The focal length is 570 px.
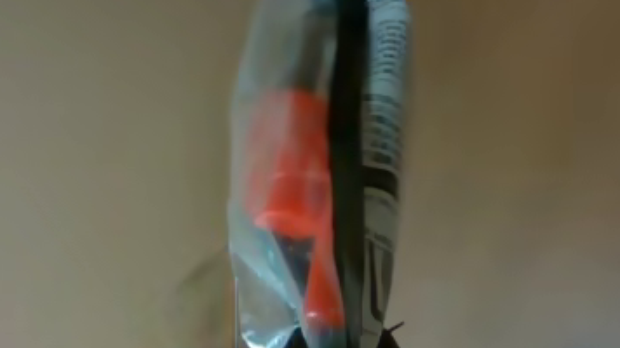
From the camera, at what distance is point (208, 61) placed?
0.530 meters

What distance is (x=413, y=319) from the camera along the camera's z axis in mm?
331

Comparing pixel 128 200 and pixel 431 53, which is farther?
pixel 128 200

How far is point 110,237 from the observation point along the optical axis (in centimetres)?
59.0

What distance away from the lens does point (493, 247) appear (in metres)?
0.269

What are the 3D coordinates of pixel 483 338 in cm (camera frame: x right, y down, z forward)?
(8.6, 8.1, 27.9)

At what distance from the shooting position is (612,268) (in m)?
0.210

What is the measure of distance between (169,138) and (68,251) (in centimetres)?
15.5

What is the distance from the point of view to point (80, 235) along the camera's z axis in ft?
1.892

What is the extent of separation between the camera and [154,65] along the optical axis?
51.2cm

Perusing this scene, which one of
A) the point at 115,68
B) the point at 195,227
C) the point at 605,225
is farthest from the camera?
the point at 195,227

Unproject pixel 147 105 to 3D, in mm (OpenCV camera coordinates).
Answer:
(-150, -64, 530)

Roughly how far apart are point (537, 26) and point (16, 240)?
0.508 meters

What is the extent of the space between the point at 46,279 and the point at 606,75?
0.555 m

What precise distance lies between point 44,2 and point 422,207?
1.123 feet

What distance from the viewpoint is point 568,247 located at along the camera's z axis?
22.8 centimetres

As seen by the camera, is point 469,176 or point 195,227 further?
point 195,227

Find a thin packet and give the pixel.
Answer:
(324,166)
